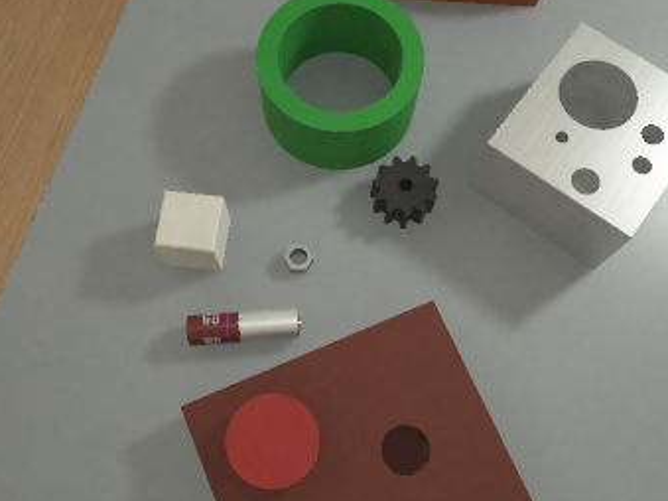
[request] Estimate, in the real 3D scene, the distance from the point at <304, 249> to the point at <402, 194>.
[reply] 7 cm
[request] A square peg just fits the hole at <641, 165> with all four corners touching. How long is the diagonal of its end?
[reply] 1 cm
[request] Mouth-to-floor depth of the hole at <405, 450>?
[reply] 2 cm
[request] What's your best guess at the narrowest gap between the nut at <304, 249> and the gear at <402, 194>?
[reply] 5 cm
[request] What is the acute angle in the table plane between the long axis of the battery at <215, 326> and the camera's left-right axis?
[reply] 5°
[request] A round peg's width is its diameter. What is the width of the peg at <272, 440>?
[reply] 5 cm
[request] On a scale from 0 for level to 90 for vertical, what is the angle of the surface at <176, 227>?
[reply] 0°
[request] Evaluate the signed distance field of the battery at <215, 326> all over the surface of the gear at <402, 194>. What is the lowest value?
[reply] 8 cm
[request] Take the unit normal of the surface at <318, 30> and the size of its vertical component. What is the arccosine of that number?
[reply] 90°
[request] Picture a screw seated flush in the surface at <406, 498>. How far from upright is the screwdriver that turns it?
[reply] 0°
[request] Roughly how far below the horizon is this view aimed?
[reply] 70°
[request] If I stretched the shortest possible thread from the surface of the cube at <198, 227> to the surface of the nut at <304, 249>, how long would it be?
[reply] 4 cm
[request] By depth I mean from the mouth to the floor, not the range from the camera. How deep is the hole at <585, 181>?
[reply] 1 cm
